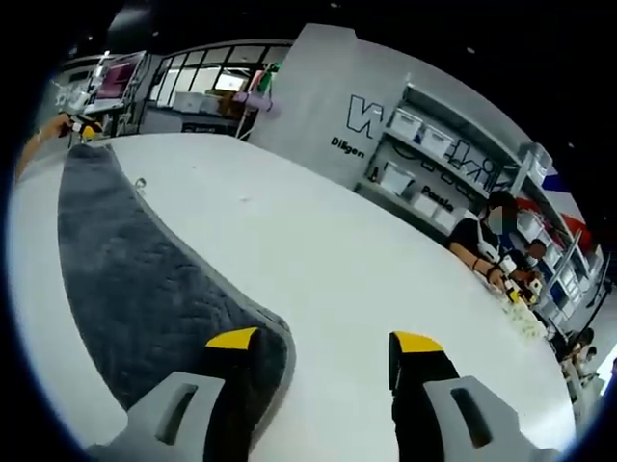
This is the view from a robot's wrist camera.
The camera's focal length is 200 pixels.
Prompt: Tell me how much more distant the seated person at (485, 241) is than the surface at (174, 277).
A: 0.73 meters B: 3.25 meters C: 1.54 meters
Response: A: 0.73 meters

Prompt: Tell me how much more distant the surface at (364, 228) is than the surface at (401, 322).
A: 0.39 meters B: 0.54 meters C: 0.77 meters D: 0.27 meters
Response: D: 0.27 meters

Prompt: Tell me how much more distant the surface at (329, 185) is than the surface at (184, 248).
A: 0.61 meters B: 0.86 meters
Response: A: 0.61 meters

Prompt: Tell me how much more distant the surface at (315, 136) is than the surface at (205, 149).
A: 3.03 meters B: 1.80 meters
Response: B: 1.80 meters

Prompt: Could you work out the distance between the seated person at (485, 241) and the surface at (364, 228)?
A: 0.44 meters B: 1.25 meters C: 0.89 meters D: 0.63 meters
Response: C: 0.89 meters

